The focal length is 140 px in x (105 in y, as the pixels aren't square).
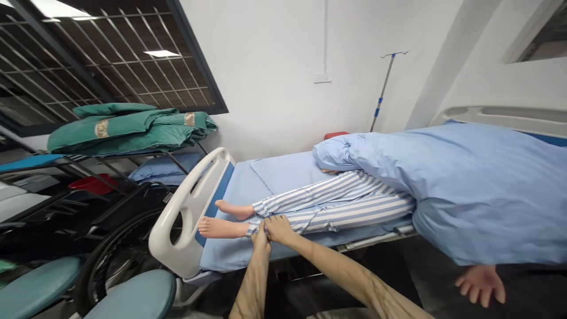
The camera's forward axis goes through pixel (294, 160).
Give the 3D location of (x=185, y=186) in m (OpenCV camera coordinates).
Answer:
(-0.451, 0.141, 0.572)

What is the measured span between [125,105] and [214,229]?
1400 mm

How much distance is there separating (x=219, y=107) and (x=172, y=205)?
1279 mm

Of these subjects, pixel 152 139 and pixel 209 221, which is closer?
pixel 209 221

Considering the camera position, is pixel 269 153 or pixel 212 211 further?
pixel 269 153

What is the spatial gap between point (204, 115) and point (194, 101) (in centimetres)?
32.2

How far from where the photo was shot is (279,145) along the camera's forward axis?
187.4 cm

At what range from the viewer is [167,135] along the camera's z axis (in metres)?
0.917

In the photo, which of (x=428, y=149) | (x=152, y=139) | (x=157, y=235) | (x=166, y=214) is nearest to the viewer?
(x=157, y=235)

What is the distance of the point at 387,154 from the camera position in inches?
23.15

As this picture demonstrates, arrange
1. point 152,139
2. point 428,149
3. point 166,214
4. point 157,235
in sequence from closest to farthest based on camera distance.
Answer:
1. point 157,235
2. point 166,214
3. point 428,149
4. point 152,139

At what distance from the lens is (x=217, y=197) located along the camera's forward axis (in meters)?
0.771

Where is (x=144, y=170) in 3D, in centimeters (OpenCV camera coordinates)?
(-143.6, 13.2, 132.4)

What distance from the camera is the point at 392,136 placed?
0.664 meters

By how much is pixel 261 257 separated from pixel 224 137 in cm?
205.7

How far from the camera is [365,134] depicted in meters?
0.779

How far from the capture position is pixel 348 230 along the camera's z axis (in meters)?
0.565

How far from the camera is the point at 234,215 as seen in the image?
67.0 cm

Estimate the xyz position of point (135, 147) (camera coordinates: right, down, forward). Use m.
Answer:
(-1.129, -0.122, 0.981)

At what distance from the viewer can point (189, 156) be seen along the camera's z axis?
1474 mm

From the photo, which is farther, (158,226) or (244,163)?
(244,163)

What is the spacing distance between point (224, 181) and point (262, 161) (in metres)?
0.386

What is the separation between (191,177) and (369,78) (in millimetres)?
1773
